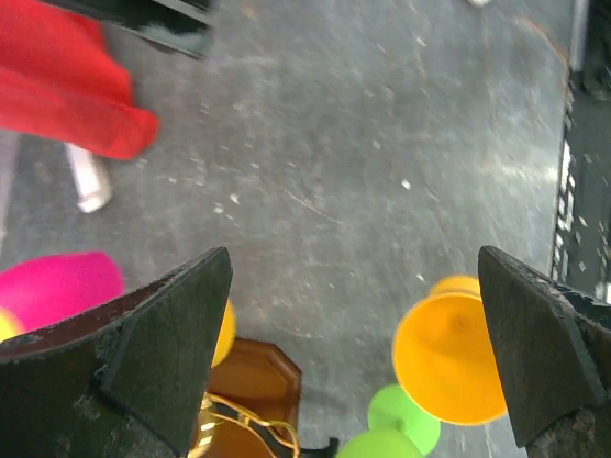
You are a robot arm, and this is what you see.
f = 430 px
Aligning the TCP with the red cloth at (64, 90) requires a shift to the left.
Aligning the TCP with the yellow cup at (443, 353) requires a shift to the right.
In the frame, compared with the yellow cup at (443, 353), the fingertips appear higher.
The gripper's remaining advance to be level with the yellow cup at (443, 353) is 4.5 cm.
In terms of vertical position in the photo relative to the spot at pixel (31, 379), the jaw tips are further up.
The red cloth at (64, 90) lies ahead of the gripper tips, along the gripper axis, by 26.7 cm.
